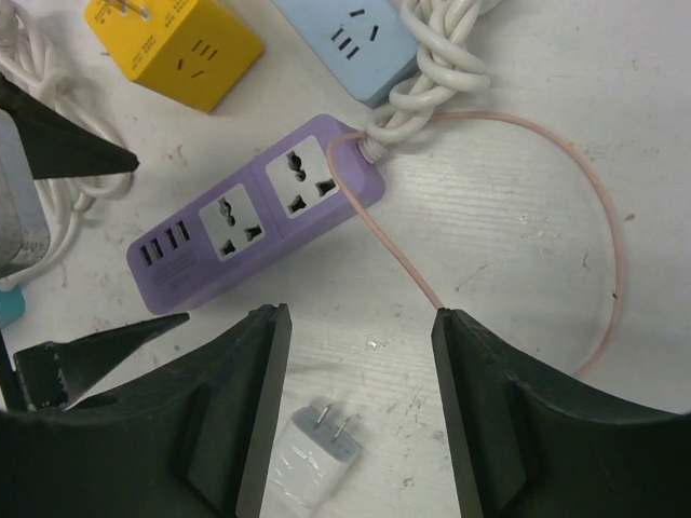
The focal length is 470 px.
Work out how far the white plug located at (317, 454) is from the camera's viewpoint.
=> 25.4 cm.
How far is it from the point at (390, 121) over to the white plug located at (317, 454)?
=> ~18.1 cm
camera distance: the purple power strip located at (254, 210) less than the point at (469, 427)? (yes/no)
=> no
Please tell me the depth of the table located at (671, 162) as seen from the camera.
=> Around 21.3 cm.
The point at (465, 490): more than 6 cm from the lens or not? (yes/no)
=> yes
